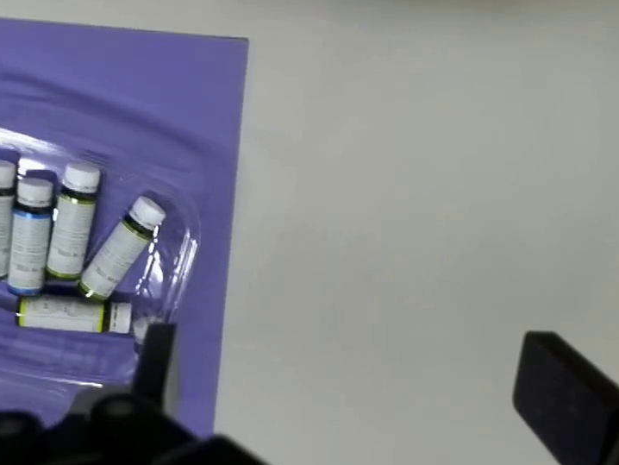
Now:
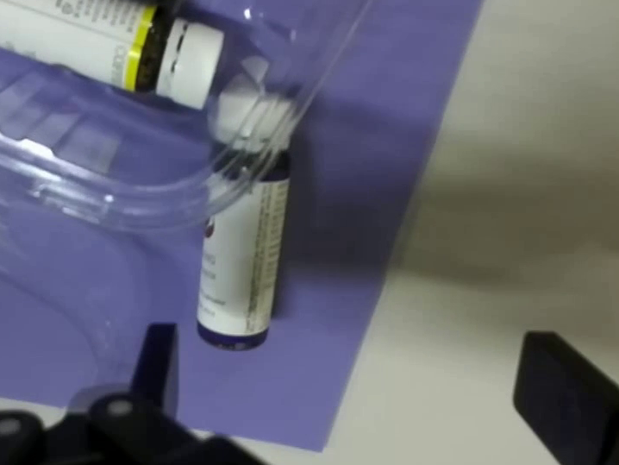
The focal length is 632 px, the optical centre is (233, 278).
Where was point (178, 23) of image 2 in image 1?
[113, 305]
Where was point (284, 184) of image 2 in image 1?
hidden
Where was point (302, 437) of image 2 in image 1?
hidden
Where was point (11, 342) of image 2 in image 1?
hidden
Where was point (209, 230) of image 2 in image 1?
hidden
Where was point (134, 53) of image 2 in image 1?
[99, 324]
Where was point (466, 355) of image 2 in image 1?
[264, 397]
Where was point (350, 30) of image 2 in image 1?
[180, 287]
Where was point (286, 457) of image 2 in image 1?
hidden
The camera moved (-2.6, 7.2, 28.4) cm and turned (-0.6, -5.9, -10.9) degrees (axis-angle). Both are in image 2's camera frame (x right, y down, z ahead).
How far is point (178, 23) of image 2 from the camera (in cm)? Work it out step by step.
In image 1: (113, 305)
Lens distortion: small
Corrected for the turn = (113, 305) rotated by (0.6, 5.9, 10.9) degrees = (177, 281)
Parallax in y = 281 - 23 = 258 px
Pixels from centre = 281 - 278 = 3 px
Depth = (focal length * move down - pixels from centre * move ahead) / parallax = (632 * 7.2 - 3 * 28.4) / 258 = (4550.4 - 85.2) / 258 = 4465.2 / 258 = 17.3 cm
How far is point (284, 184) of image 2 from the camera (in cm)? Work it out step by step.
In image 1: hidden, so can't triangulate
Depth by eye: about 18.4 cm
